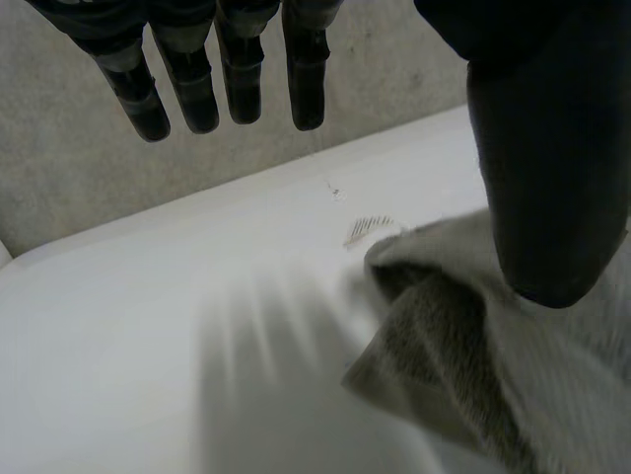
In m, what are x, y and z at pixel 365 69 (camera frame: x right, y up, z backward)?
(0.089, 0.310, -0.700)

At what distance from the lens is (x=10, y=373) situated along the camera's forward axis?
0.319m

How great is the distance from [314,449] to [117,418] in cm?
13.9

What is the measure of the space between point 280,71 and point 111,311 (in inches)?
19.13

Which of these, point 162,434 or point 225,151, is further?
point 225,151

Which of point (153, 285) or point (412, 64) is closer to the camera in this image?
point (153, 285)

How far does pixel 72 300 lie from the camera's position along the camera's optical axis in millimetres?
408

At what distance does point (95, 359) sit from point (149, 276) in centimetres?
11.9

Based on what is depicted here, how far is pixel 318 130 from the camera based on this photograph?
719mm

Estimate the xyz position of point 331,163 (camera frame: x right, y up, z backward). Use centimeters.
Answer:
(2.4, 12.1, -61.2)

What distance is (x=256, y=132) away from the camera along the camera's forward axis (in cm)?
69.1

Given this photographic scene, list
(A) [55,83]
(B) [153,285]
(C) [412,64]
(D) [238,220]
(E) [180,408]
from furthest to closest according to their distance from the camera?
(C) [412,64]
(A) [55,83]
(D) [238,220]
(B) [153,285]
(E) [180,408]

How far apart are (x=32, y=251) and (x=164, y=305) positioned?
458 millimetres

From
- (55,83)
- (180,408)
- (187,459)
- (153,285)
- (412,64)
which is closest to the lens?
(187,459)

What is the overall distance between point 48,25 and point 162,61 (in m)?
0.159

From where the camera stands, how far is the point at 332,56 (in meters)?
0.678

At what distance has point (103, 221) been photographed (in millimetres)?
674

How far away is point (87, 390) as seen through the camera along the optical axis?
0.272 metres

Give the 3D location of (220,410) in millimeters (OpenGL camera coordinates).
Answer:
(-54, -96, -218)

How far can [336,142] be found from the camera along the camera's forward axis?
73.2cm

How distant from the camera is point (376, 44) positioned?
2.261 feet

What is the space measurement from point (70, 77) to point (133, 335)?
487 mm

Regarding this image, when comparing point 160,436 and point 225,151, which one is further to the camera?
point 225,151
